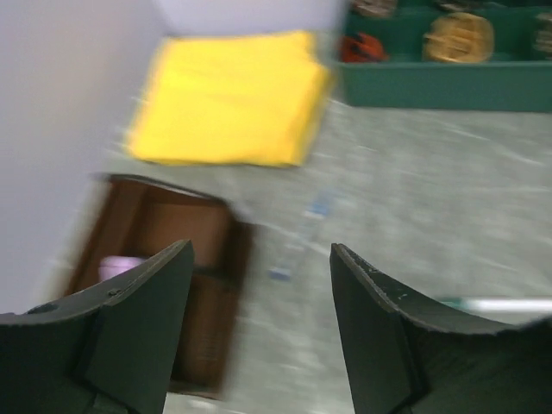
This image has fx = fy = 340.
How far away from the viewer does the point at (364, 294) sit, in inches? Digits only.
3.7
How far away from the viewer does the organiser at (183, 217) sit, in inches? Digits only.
14.2
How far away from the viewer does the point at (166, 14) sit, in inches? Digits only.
26.5
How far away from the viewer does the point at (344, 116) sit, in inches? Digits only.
19.3
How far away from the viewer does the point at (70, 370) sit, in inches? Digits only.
2.5
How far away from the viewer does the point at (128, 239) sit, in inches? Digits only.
13.4
